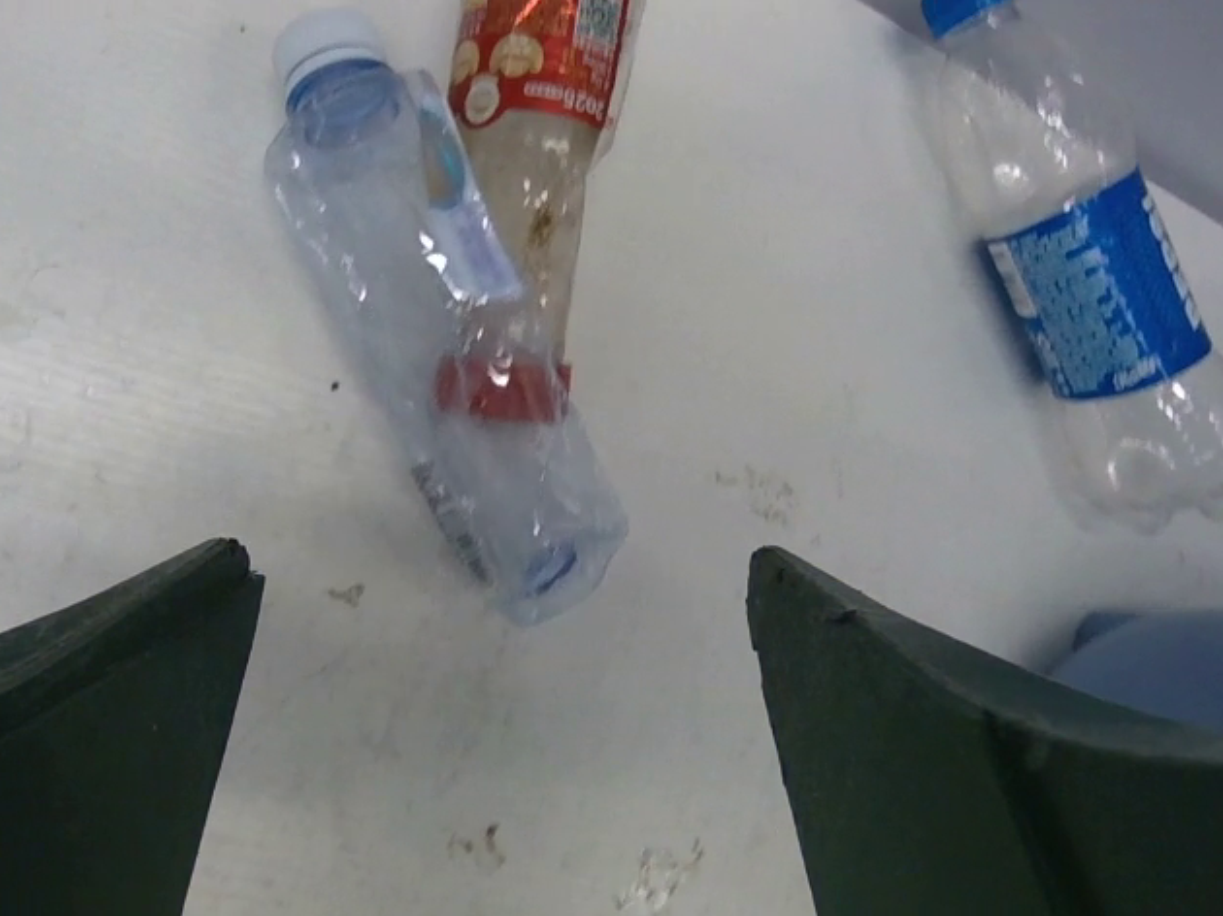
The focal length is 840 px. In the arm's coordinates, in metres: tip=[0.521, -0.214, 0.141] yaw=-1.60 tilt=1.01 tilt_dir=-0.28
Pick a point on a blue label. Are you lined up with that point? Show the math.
Blue label: pixel (1097, 290)
Spot straight below the gripper: (367, 543)
Gap right in the picture ≈ 0.257 m
Gap up in the picture ≈ 0.095 m
Picture right, in the arm's axes = (cos(yaw), sin(yaw)) = (cos(-1.60), sin(-1.60)) = (-0.029, -1.000)
Picture up, in the arm's axes = (-sin(yaw), cos(yaw)) = (1.000, -0.029)
Move = gap right × picture right + gap up × picture up = 0.257 × (-0.029, -1.000) + 0.095 × (1.000, -0.029) = (0.088, -0.260) m
Goal = tip + move = (0.521, -0.214) + (0.088, -0.260) = (0.609, -0.474) m
Distance to move = √(0.088² + (-0.260)²) = 0.274 m
Lined up (within 0.02 m)? 0.274 ≥ 0.02, so no
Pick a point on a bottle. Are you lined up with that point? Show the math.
Bottle: pixel (1035, 144)
Spot straight below the gripper: (367, 543)
Gap right in the picture ≈ 0.247 m
Gap up in the picture ≈ 0.154 m
Picture right, in the arm's axes = (cos(yaw), sin(yaw)) = (cos(-1.60), sin(-1.60)) = (-0.029, -1.000)
Picture up, in the arm's axes = (-sin(yaw), cos(yaw)) = (1.000, -0.029)
Move = gap right × picture right + gap up × picture up = 0.247 × (-0.029, -1.000) + 0.154 × (1.000, -0.029) = (0.147, -0.251) m
Goal = tip + move = (0.521, -0.214) + (0.147, -0.251) = (0.668, -0.465) m
Distance to move = √(0.147² + (-0.251)²) = 0.291 m
Lined up (within 0.02 m)? 0.291 ≥ 0.02, so no
